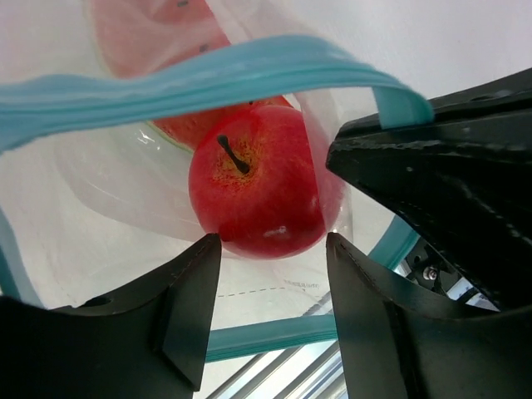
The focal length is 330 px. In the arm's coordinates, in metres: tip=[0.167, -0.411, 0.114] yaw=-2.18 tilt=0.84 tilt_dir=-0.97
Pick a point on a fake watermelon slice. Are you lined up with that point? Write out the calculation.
Fake watermelon slice: pixel (139, 33)
Where the gripper would land if lowered straight down: (272, 241)
Error right in the image ≈ -0.054 m
Error up in the image ≈ 0.118 m
Image right, in the arm's axes = (cos(yaw), sin(yaw)) = (cos(-2.18), sin(-2.18)) = (-0.572, -0.820)
Image up, in the arm's axes = (-sin(yaw), cos(yaw)) = (0.820, -0.572)
Move = error right × image right + error up × image up = -0.054 × (-0.572, -0.820) + 0.118 × (0.820, -0.572) = (0.128, -0.023) m
Goal = tip + move = (0.167, -0.411) + (0.128, -0.023) = (0.295, -0.434) m
Length of the move = √(0.128² + (-0.023)²) = 0.130 m
Lined up (within 0.02 m)? 0.130 ≥ 0.02, so no
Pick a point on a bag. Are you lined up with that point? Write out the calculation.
Bag: pixel (95, 197)
Where the gripper would land if lowered straight down: (272, 241)
Error right in the image ≈ -0.086 m
Error up in the image ≈ 0.016 m
Image right, in the arm's axes = (cos(yaw), sin(yaw)) = (cos(-2.18), sin(-2.18)) = (-0.572, -0.820)
Image up, in the arm's axes = (-sin(yaw), cos(yaw)) = (0.820, -0.572)
Move = error right × image right + error up × image up = -0.086 × (-0.572, -0.820) + 0.016 × (0.820, -0.572) = (0.062, 0.061) m
Goal = tip + move = (0.167, -0.411) + (0.062, 0.061) = (0.229, -0.350) m
Length of the move = √(0.062² + 0.061²) = 0.087 m
Lined up (within 0.02 m)? 0.087 ≥ 0.02, so no
